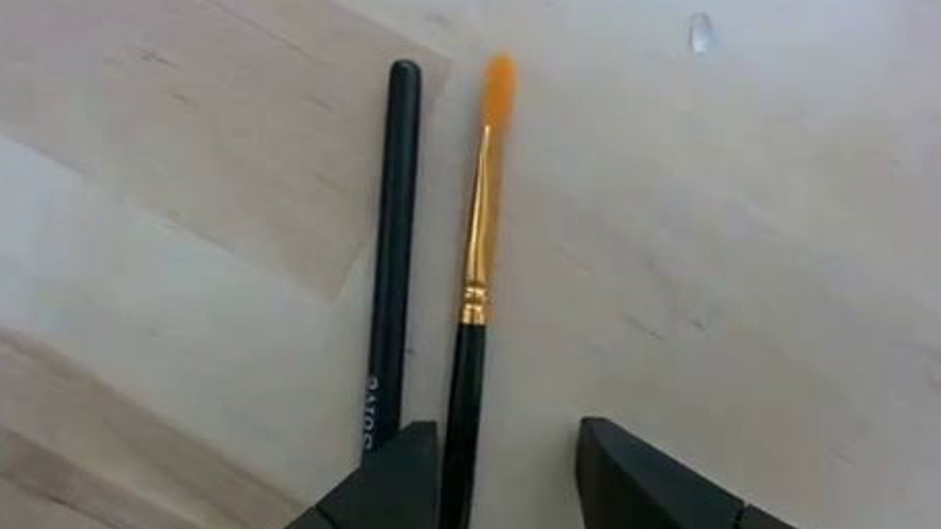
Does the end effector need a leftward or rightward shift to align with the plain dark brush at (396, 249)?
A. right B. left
B. left
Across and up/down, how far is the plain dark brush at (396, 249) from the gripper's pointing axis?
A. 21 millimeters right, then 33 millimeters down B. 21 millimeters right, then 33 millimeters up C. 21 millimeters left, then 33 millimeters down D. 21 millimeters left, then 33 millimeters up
D. 21 millimeters left, then 33 millimeters up
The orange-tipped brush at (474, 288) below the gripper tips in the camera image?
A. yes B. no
B. no
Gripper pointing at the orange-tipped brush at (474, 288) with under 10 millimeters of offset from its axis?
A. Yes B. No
B. No
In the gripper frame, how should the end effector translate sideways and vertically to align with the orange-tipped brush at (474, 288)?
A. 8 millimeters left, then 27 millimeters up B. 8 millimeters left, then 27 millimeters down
A. 8 millimeters left, then 27 millimeters up
